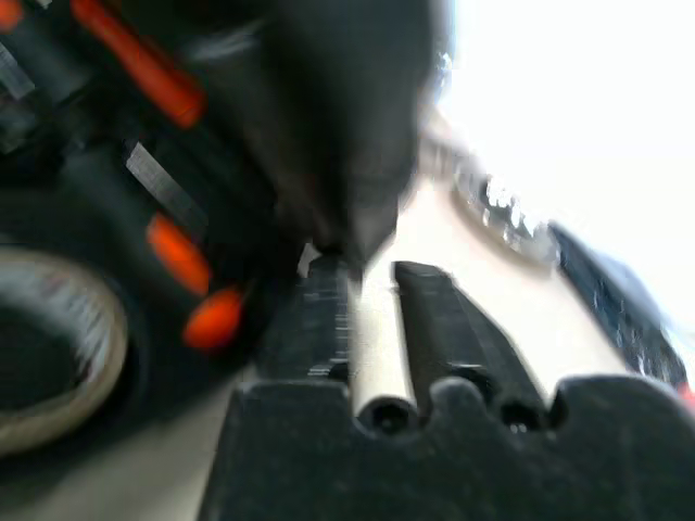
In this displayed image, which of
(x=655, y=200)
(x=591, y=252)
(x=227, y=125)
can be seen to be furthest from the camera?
(x=655, y=200)

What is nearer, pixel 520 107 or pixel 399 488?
pixel 399 488

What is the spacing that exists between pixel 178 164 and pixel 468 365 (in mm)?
104

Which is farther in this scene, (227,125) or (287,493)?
(227,125)

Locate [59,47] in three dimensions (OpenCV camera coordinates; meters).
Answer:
(-0.087, -0.064, 0.130)

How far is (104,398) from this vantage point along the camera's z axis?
118 millimetres

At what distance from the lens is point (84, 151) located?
0.144 meters

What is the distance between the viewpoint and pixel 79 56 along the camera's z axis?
5.12 inches

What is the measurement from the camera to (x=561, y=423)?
5.6 cm

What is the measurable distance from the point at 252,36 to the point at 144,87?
2.08 inches

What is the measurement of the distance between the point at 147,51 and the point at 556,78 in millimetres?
718

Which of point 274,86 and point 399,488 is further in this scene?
point 274,86

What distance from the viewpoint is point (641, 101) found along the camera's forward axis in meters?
0.631

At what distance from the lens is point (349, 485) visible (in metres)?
0.048

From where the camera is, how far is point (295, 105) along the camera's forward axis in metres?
0.088

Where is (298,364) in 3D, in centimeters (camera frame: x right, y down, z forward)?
(-0.8, 1.9, 7.5)

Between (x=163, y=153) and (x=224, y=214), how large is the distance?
0.025 meters

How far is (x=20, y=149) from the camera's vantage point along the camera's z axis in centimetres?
14.4

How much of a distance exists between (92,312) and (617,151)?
0.750 metres

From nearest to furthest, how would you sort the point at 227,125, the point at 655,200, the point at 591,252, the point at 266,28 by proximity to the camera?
the point at 266,28, the point at 227,125, the point at 591,252, the point at 655,200

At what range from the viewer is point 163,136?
0.420ft

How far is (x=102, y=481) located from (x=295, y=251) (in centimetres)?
8.6

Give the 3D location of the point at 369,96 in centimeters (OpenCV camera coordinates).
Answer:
(0.6, -3.5, 9.2)
